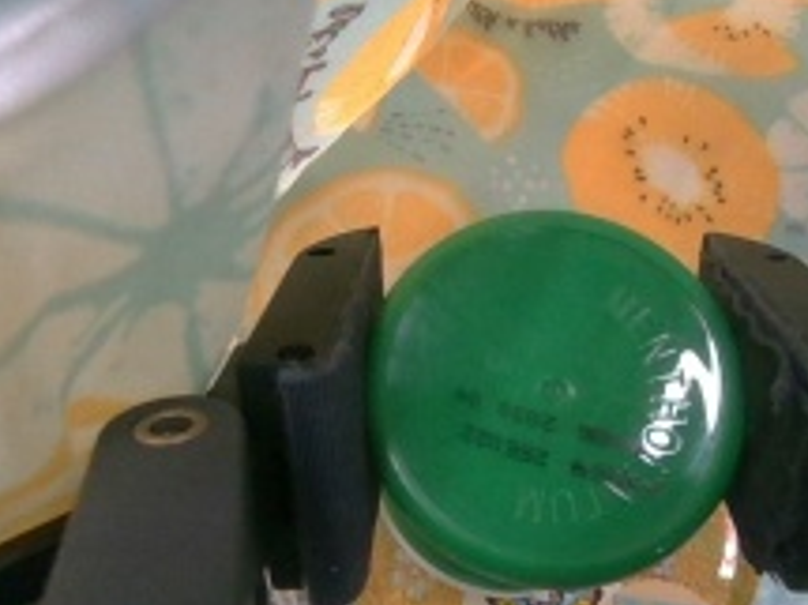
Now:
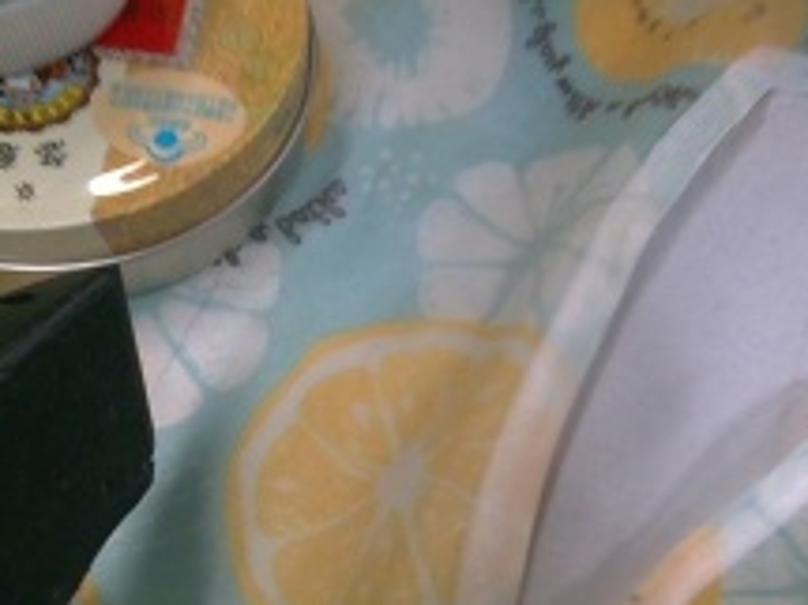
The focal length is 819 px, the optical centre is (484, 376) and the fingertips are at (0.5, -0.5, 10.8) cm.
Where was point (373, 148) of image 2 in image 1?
[771, 581]
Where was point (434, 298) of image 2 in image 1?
out of view
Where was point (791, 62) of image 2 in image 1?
out of view
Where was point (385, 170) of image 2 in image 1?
[781, 597]
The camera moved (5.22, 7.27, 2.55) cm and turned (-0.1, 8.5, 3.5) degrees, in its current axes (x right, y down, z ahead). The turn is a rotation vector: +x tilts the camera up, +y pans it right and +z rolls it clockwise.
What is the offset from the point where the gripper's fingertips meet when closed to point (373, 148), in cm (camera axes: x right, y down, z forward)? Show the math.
Match in image 1: (771, 581)
Lens distortion: small
Without the rotation = (771, 581) rotated by (0.1, -8.5, -3.5) degrees = (652, 558)
Shift in y = 558 − 148 = 410 px
Pixels from centre = 558 − 376 = 182 px
Depth = (focal length × move down − pixels from centre × move ahead) ÷ shift = (819 × 7.27 − 182 × 2.55) ÷ 410 = (5954.13 − 464.1) ÷ 410 = 5490.03 ÷ 410 = 13.4 cm
Right of the camera = (x − centre x) × depth ÷ focal length = (373 − 484) × 13.4 ÷ 819 = -1.8 cm
Down from the camera = (y − centre y) × depth ÷ focal length = (148 − 376) × 13.4 ÷ 819 = -3.7 cm
From the fingertips = (right, down, depth) − fingertips = (-1.8, -3.7, 13.4) − (0.5, -0.5, 10.8) = (-2.3, -3.2, 2.6) cm
Between the fingers? no
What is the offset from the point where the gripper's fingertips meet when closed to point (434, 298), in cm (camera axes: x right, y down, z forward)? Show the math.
Match in image 1: out of view, so can't triangulate
Depth ≈ 12.9 cm
Right of the camera = (x − centre x) × depth ÷ focal length = (434 − 484) × 12.9 ÷ 819 = -0.8 cm
Down from the camera = (y − centre y) × depth ÷ focal length = (298 − 376) × 12.9 ÷ 819 = -1.2 cm
From the fingertips = (right, down, depth) − fingertips = (-0.8, -1.2, 12.9) − (0.5, -0.5, 10.8) = (-1.3, -0.7, 2.1) cm
Between the fingers? no
